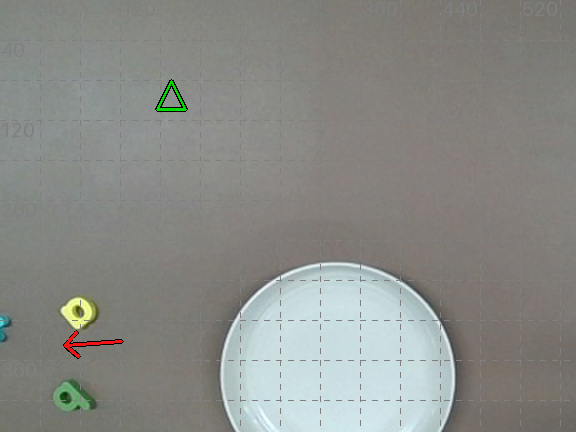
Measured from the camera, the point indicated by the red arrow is fifty-nine centimetres away.
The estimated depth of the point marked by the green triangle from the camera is fifty-six centimetres.
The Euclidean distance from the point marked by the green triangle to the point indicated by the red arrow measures twenty-four centimetres.
